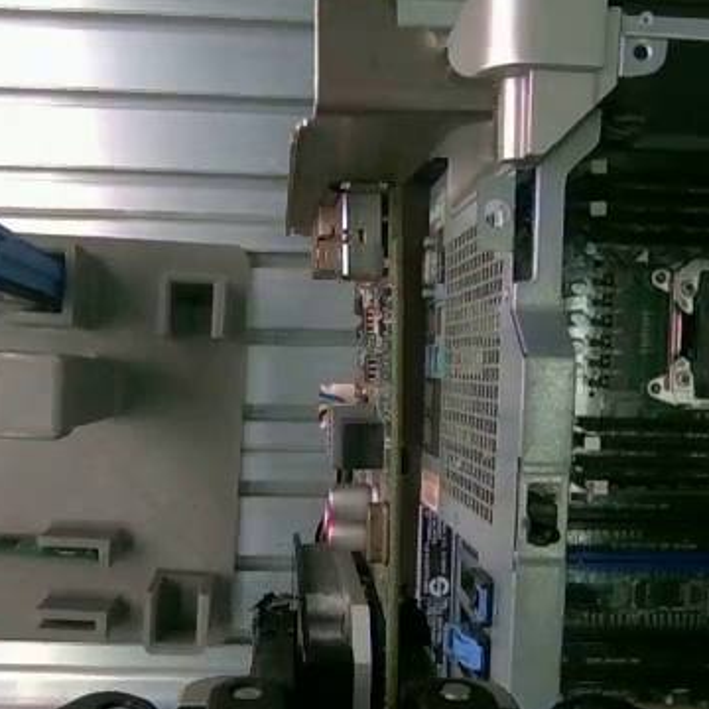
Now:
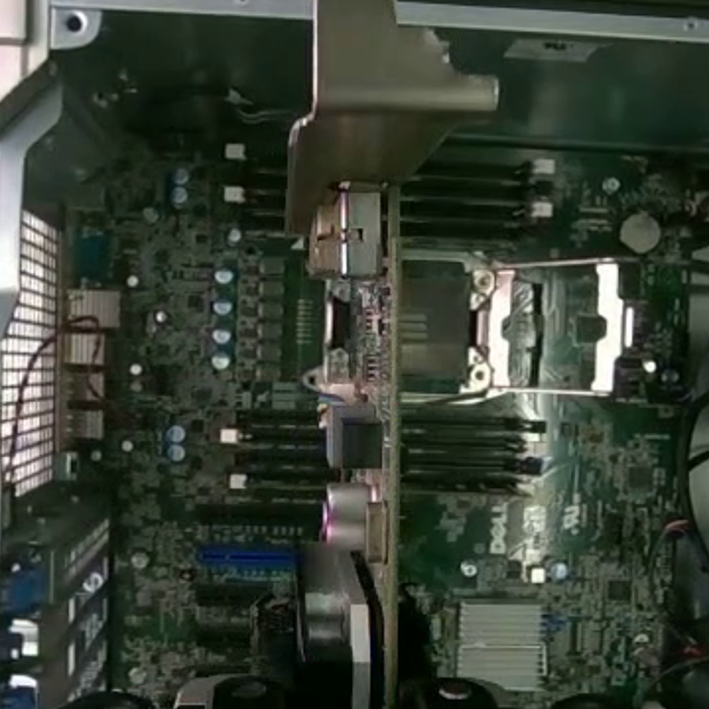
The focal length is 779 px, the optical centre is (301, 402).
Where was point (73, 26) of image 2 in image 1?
[639, 55]
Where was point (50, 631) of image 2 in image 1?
hidden
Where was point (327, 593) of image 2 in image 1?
on the gripper
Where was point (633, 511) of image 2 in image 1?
out of view
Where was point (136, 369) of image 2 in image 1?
hidden
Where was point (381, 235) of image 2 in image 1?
moved
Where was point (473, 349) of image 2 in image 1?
out of view
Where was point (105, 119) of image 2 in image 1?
hidden
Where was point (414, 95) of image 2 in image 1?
moved
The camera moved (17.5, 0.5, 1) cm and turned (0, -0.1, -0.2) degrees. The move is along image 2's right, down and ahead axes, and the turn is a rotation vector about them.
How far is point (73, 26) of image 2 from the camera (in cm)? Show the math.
Same point in image 1: (639, 55)
Lens distortion: small
Corrected for the turn = (639, 55) rotated by (0, 0.1, 0.2) degrees = (642, 56)
Parallax in x = 642 - 73 = 569 px
Pixels from centre = 642 - 301 = 341 px
Depth = (focal length * move right - pixels from centre * move ahead) / parallax = (779 * 17.5 - 341 * 1) / 569 = (13632.5 - 341) / 569 = 13291.5 / 569 = 23.4 cm
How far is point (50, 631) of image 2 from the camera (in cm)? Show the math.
Same point in image 1: hidden, so can't triangulate
Depth ≈ 28.4 cm
